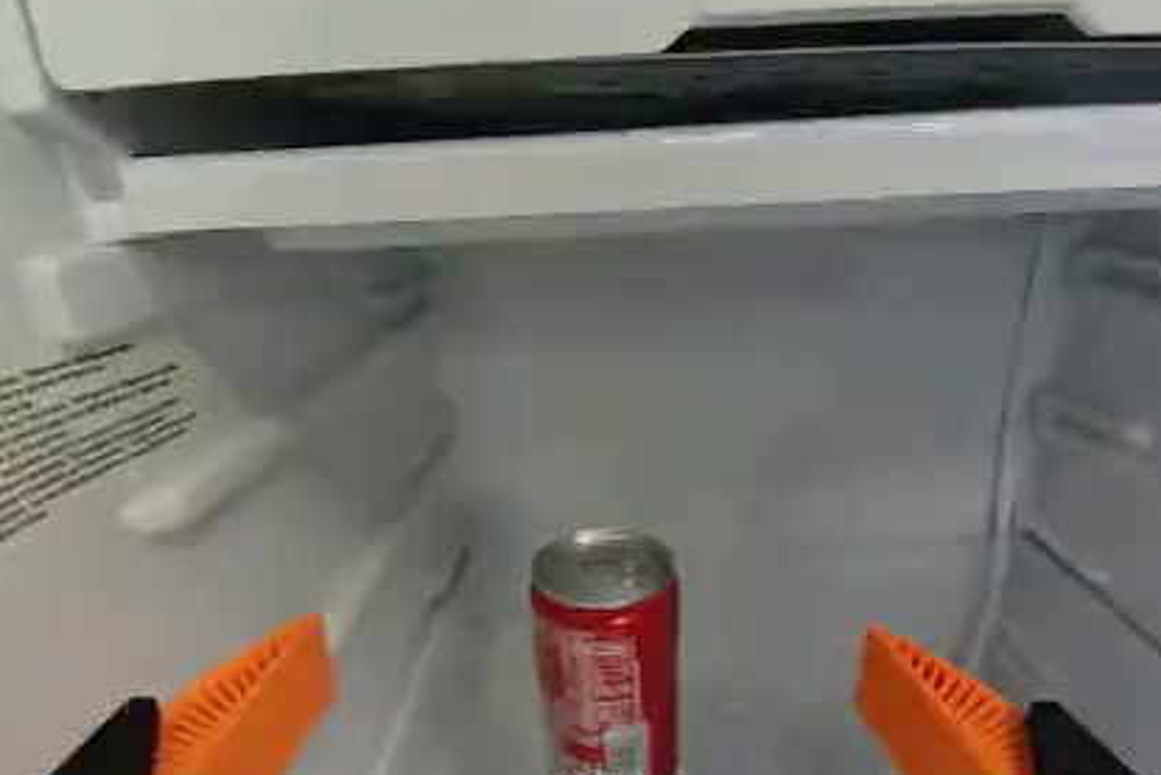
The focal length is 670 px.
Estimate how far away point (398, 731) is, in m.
0.322
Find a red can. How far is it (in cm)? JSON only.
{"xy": [605, 583], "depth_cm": 24.4}
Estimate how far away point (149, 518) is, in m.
0.167
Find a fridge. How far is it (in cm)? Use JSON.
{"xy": [300, 71], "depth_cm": 12.8}
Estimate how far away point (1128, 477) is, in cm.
35.8
